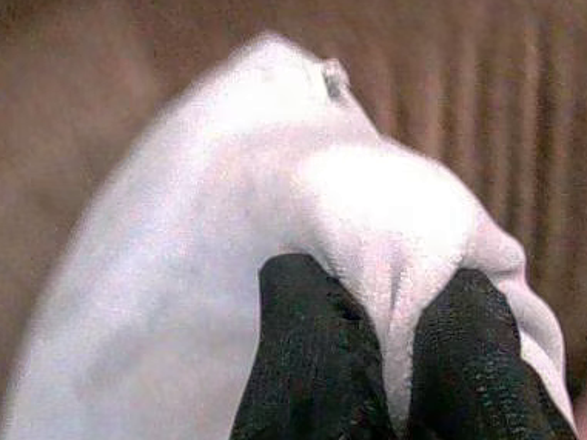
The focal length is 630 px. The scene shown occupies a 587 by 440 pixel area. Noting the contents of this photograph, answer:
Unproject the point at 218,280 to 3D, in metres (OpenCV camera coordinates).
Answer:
(-0.014, 0.011, 0.117)

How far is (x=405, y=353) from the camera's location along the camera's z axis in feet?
0.233

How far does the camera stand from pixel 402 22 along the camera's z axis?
0.443 m

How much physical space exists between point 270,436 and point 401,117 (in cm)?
41.0

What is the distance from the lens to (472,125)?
455 mm

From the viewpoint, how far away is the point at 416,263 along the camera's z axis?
0.249 feet

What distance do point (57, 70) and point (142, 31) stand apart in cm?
5.9

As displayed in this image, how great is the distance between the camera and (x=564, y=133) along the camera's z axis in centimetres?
45.5

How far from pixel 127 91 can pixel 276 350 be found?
36.0 centimetres

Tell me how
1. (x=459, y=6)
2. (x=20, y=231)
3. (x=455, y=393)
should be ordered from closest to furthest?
(x=455, y=393) → (x=20, y=231) → (x=459, y=6)

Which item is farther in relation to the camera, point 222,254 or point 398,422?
point 222,254

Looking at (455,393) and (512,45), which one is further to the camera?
(512,45)

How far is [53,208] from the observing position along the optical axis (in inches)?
14.76

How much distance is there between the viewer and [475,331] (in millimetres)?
68

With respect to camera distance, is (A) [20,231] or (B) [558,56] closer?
(A) [20,231]

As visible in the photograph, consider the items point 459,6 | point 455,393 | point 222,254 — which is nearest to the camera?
point 455,393

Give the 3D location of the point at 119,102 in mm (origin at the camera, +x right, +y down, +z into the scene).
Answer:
(-109, -74, 399)

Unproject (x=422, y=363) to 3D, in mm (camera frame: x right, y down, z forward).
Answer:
(14, 16, 69)

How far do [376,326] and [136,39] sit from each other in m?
0.373

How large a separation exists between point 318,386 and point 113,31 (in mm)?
382

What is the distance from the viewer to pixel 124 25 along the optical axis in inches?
15.86

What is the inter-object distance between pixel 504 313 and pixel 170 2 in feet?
1.274

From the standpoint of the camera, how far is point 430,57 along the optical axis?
1.466 ft
